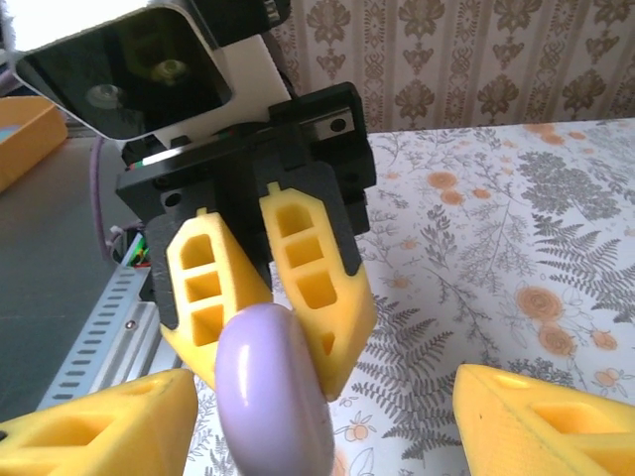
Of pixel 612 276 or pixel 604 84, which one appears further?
pixel 604 84

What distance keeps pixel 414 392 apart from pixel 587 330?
169 millimetres

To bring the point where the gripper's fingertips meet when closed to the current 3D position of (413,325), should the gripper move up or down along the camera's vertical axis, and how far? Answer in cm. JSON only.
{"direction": "down", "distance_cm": 4.6}

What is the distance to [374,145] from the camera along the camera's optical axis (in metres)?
0.609

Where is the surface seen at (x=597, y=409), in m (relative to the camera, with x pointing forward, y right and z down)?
(0.068, 0.049, 0.031)

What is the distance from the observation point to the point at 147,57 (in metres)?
0.089

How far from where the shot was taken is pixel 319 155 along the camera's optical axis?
15.5 centimetres

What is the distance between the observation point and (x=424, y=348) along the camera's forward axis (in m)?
0.342

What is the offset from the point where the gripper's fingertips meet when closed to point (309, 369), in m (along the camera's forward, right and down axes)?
(0.006, -0.004, -0.002)

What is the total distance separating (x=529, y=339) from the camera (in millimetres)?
340

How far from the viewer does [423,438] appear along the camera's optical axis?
0.943 feet

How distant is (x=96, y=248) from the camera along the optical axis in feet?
1.581

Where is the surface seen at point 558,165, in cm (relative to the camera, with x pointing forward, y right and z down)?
(52.9, 32.8, -10.0)

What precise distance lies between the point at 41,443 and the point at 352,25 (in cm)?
65.7

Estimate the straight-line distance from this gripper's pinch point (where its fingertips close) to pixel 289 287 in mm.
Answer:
33

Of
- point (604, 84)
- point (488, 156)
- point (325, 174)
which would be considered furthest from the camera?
point (604, 84)

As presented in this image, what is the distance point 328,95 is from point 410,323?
27.0cm

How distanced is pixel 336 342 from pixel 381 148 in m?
0.529

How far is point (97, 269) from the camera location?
454mm

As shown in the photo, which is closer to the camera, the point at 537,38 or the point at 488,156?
the point at 488,156

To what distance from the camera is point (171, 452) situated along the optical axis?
80mm

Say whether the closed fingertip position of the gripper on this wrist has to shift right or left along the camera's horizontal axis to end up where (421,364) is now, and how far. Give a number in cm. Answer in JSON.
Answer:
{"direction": "right", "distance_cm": 8.5}

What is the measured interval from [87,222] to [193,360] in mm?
500

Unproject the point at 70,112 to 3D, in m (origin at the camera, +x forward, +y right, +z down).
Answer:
(0.097, -0.063, -0.032)

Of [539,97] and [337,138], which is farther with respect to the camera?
[539,97]

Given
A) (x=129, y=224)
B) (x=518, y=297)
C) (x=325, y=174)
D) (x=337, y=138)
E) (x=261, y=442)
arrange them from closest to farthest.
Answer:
(x=261, y=442) → (x=325, y=174) → (x=337, y=138) → (x=518, y=297) → (x=129, y=224)

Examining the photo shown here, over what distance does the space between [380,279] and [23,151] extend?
0.606 m
